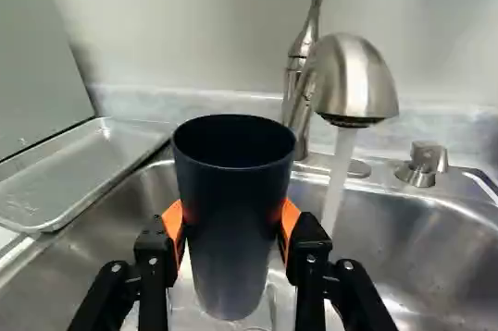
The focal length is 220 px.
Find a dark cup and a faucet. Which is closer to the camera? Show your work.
Dark cup: pixel (234, 158), depth ≈ 18.4 cm
Faucet: pixel (339, 79), depth ≈ 14.0 cm
Comparison: 14.0 < 18.4
Answer: faucet
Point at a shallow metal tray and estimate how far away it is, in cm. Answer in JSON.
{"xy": [41, 188], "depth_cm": 35.4}
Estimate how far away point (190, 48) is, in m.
0.451
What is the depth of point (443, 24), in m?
0.321
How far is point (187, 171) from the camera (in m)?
0.110
